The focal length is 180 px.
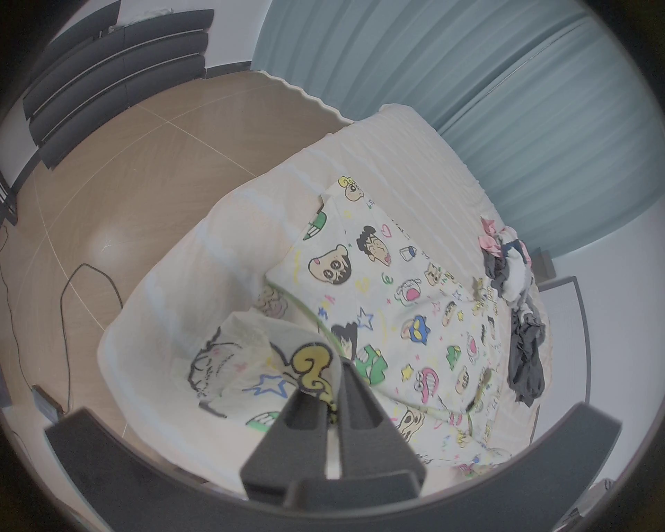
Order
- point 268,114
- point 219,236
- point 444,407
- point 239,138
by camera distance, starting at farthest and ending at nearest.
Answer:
1. point 268,114
2. point 239,138
3. point 444,407
4. point 219,236

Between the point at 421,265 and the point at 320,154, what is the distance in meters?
0.259

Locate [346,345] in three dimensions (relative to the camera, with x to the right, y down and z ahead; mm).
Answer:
(14, 80, 170)

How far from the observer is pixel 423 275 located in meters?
0.282

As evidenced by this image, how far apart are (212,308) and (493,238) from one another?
2.608 feet

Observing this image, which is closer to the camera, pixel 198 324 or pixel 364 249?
pixel 198 324

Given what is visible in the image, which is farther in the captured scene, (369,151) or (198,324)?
(369,151)

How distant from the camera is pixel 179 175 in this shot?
535 mm

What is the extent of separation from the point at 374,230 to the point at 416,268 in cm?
9.6

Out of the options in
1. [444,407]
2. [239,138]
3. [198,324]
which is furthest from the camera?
[239,138]

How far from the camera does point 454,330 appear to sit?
27.7 centimetres

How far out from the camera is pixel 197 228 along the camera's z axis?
0.166 metres

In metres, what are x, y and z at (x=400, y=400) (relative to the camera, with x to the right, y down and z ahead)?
(0.083, 0.164, 0.180)

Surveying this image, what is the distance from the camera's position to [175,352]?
0.111m

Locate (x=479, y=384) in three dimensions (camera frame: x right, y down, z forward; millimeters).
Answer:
(303, 244, 263)

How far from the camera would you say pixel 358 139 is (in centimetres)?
35.9

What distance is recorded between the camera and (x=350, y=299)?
196 mm

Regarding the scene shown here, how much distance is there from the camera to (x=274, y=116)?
881mm

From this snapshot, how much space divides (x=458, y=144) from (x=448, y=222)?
3.641 feet

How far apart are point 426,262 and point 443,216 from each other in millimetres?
197

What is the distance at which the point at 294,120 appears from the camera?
943 mm

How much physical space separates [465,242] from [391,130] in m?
0.408

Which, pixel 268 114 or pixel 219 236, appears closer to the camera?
pixel 219 236
